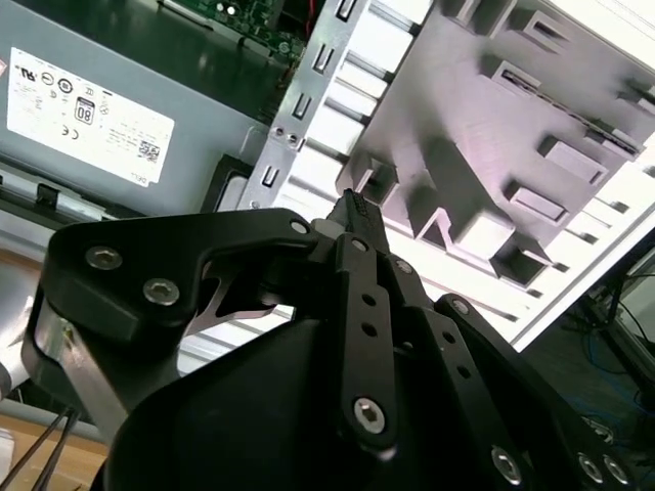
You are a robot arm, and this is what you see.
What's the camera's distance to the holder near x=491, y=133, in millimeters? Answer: 345
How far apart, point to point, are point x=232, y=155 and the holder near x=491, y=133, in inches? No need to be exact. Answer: 9
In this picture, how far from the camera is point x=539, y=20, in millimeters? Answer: 280
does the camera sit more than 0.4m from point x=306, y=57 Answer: no
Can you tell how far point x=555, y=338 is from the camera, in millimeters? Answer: 1526
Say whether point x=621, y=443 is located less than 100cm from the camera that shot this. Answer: no
